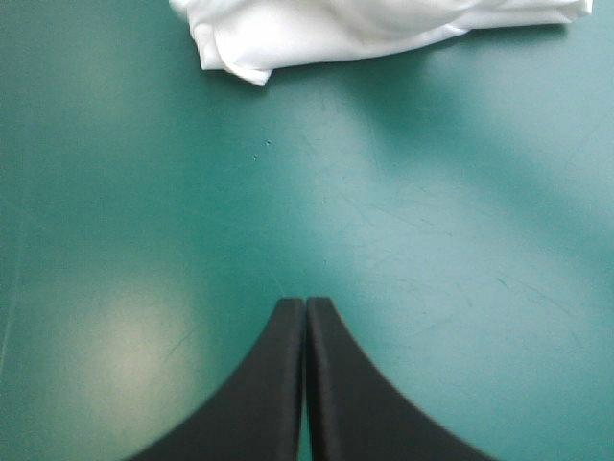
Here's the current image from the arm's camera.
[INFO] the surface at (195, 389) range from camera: 29.7 centimetres.
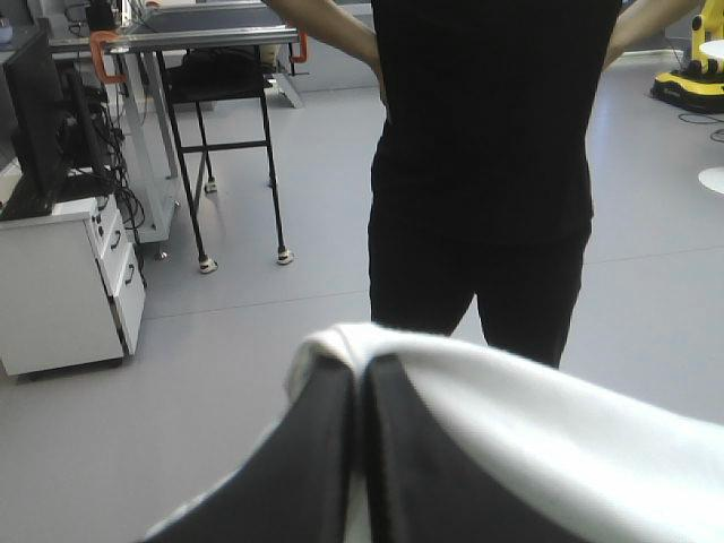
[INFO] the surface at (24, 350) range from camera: 209.3 centimetres.
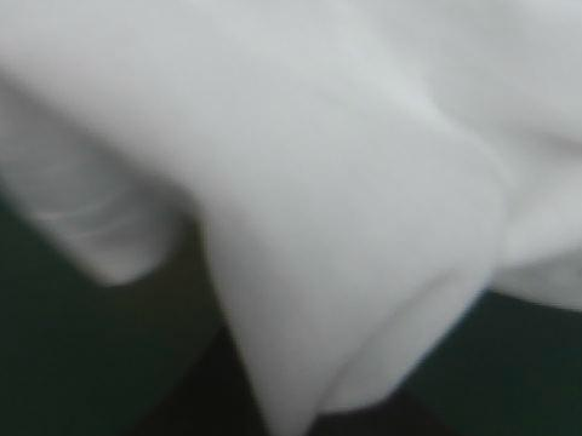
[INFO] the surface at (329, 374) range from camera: 8.4 centimetres.
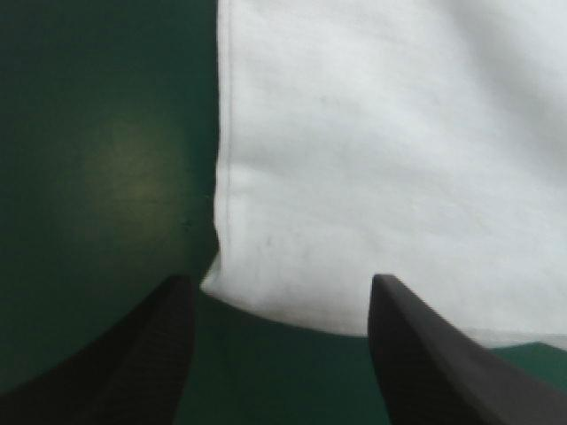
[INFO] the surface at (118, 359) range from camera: 7.7 centimetres.
